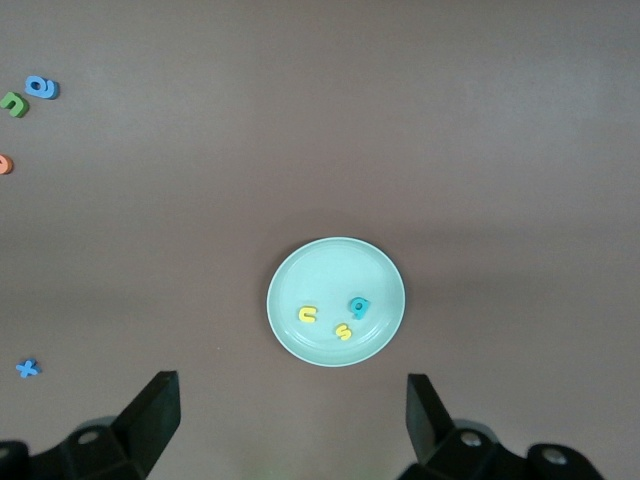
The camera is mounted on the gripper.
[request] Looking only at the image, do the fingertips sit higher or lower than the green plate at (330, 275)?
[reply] Lower.
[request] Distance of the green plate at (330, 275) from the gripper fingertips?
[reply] Approx. 40.1 cm.
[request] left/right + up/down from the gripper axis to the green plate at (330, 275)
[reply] Right by 2.6 cm, down by 3.6 cm.
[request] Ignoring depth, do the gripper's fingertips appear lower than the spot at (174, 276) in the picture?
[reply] Yes.
